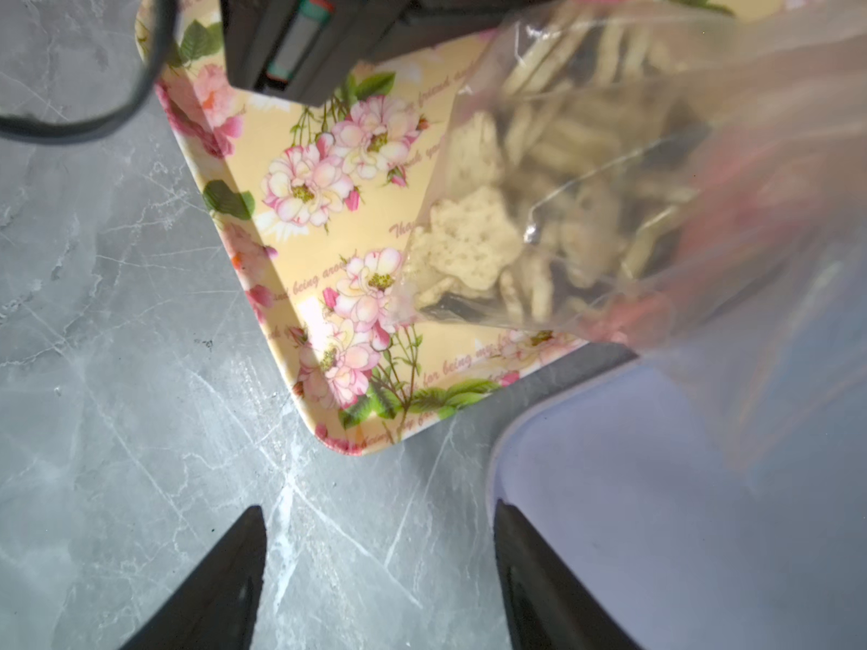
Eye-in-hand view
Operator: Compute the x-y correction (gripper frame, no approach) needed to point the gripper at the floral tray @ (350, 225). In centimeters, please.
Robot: left: 1.4 centimeters, then up: 5.1 centimeters
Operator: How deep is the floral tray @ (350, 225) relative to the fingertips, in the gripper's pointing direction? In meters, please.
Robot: 0.094 meters
